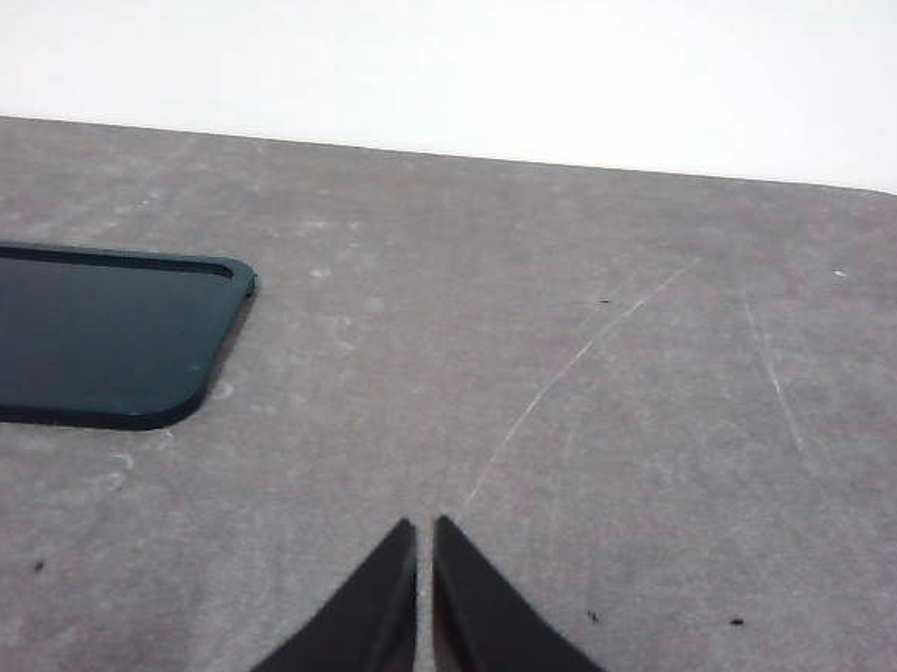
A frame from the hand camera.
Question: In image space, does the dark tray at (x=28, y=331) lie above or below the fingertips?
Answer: above

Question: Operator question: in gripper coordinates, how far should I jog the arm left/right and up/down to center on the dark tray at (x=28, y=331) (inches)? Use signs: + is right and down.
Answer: (-8.0, 1.6)

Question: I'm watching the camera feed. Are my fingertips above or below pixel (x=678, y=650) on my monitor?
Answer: above

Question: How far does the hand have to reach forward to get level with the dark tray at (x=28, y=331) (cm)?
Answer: 24.3

